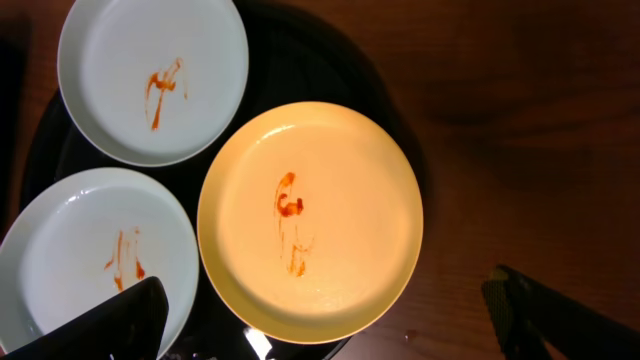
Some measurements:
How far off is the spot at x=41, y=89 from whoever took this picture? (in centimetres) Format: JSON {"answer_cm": 34.3}
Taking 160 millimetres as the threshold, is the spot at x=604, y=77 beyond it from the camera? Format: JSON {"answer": true}
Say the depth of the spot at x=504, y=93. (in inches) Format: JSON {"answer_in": 10.5}
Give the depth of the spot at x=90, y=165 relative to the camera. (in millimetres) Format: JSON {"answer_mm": 321}
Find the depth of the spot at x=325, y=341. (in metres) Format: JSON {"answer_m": 0.232}
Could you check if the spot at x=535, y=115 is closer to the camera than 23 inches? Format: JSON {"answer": true}
